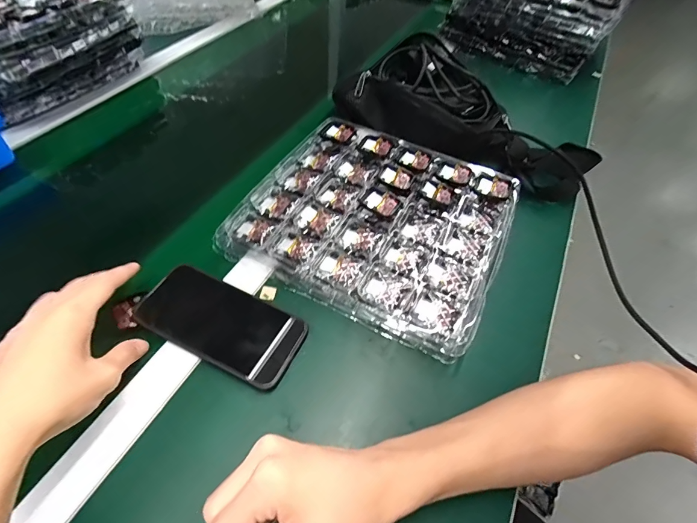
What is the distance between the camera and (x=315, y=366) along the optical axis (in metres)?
0.368

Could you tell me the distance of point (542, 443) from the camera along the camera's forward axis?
0.948ft

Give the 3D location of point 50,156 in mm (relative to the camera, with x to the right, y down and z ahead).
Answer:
(-490, -171, 622)

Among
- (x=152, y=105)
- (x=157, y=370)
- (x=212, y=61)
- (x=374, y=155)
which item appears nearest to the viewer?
(x=157, y=370)

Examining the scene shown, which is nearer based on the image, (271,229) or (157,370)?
(157,370)

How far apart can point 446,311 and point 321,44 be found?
122.1cm

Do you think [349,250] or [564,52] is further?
[564,52]

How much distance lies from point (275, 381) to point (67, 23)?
0.613 metres

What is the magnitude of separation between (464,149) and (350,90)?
0.636 feet

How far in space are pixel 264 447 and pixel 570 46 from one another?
81.8cm

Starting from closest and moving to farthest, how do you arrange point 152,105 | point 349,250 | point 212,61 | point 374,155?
point 349,250 → point 374,155 → point 152,105 → point 212,61

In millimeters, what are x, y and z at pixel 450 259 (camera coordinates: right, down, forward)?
(111, -2, 412)

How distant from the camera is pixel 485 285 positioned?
1.293ft

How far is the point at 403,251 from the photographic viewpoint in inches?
16.51

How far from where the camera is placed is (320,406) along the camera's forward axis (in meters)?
0.347

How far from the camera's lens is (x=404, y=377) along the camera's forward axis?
363mm

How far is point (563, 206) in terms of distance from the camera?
51.6cm

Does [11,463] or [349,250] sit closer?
[11,463]

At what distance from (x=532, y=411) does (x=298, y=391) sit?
201 mm

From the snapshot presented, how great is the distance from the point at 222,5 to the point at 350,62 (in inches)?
25.16

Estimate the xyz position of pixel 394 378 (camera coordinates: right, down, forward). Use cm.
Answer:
(4.4, 11.2, 36.1)

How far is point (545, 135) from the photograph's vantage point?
0.887m

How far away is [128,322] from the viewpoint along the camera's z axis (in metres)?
0.377
